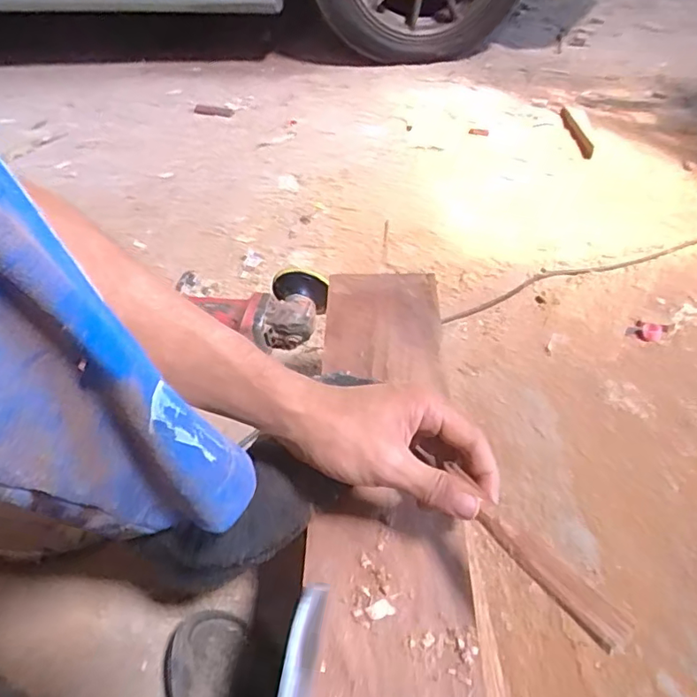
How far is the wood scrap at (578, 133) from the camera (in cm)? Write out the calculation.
Edge pixels: (561, 107), (592, 157)
Physical size: about 13.0 cm
Size in the image = sqrt((592 - 561)^2 + (157 - 107)^2) = 59 px
Focal length: about 550 px
Depth = focal length * physical size / size in the image = 550 * 13.0 / 59 = 121.2 cm
